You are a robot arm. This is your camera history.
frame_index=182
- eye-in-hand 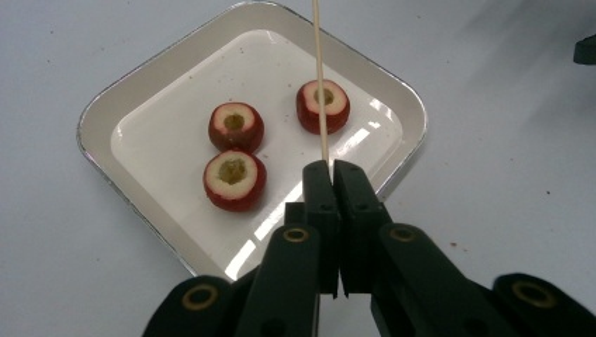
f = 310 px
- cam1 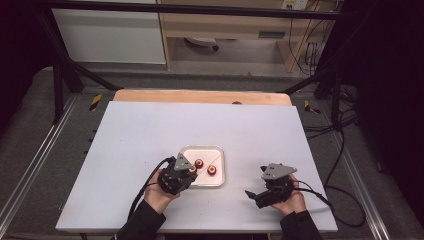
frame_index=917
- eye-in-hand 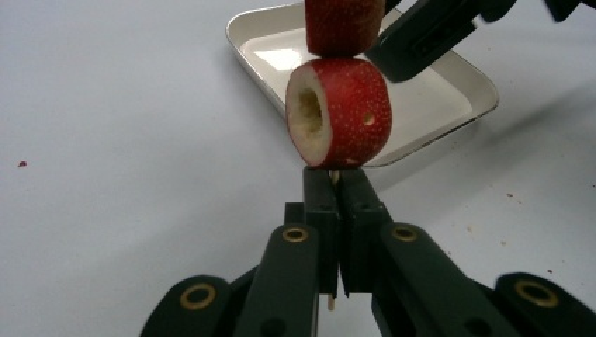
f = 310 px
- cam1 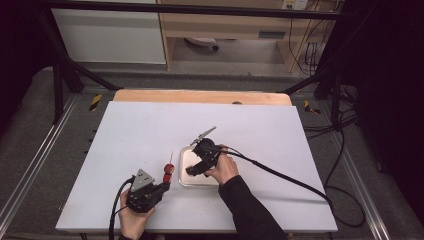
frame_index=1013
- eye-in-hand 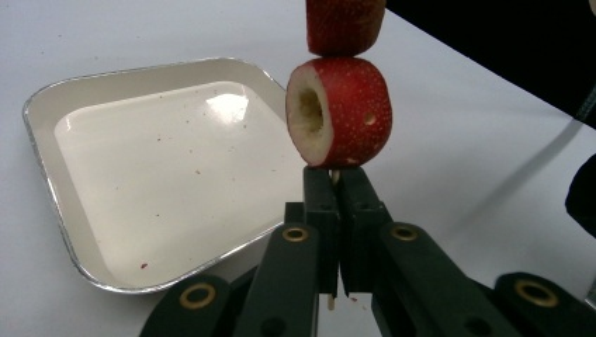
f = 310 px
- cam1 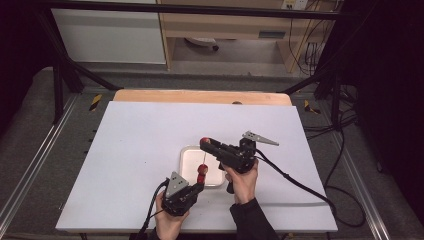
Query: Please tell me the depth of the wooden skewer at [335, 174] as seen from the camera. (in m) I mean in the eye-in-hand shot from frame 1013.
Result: It's roughly 0.092 metres from the lens.
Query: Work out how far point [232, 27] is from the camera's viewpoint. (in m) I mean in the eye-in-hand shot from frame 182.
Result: Estimated at 0.207 metres.
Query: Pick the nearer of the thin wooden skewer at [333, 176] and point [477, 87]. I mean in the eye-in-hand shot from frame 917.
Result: The thin wooden skewer at [333, 176] is in front.
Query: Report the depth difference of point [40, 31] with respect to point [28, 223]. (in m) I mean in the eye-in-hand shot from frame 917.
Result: It's 0.071 metres farther away.
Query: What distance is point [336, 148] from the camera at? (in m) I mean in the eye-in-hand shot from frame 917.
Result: That's 0.076 metres.
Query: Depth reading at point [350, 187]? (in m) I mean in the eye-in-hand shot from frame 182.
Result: It's about 0.083 metres away.
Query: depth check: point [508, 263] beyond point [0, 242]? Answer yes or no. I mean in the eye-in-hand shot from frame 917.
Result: yes
